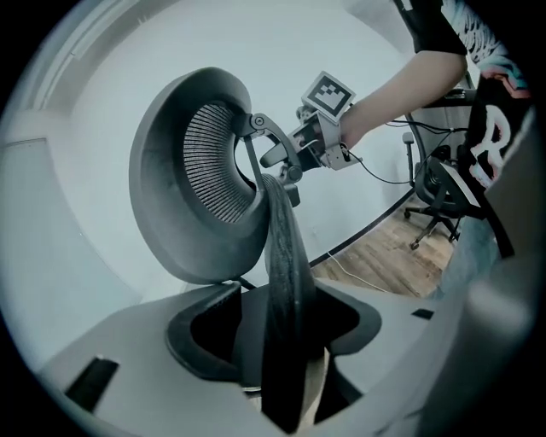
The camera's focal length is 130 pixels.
* **foreground pick, the surface at x=320, y=196 vs the surface at x=302, y=167:** the surface at x=302, y=167
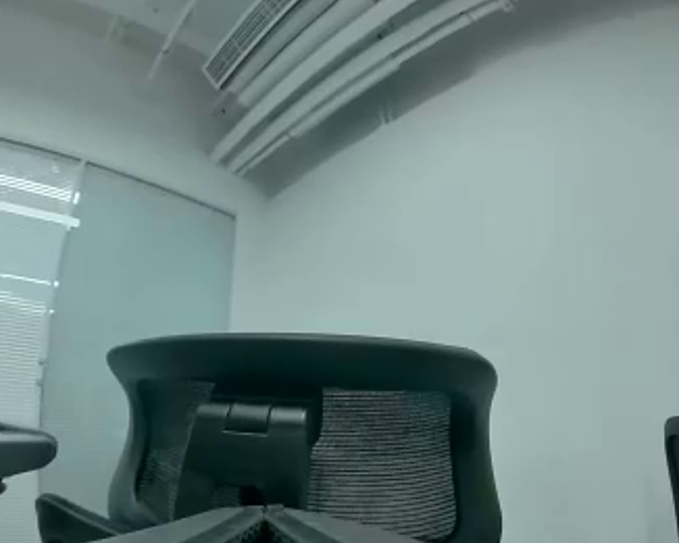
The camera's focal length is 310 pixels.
* **foreground pick, the surface at x=240, y=179 vs the surface at x=57, y=369:** the surface at x=57, y=369
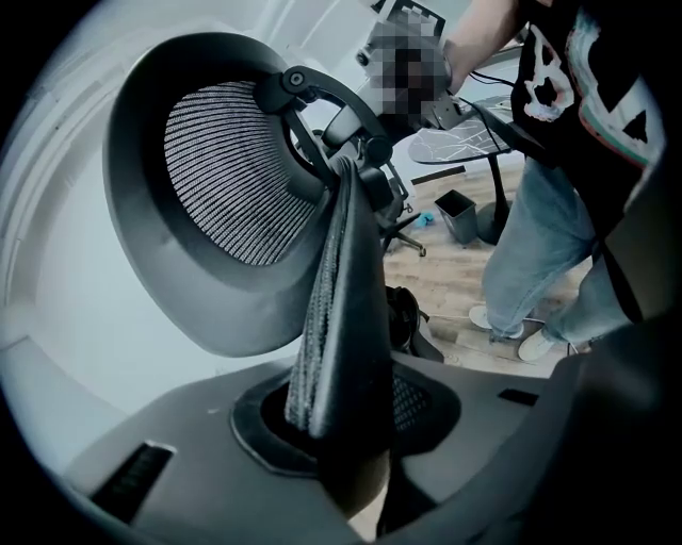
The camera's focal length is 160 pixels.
* **foreground pick, the surface at x=489, y=230 vs the surface at x=419, y=168:** the surface at x=489, y=230
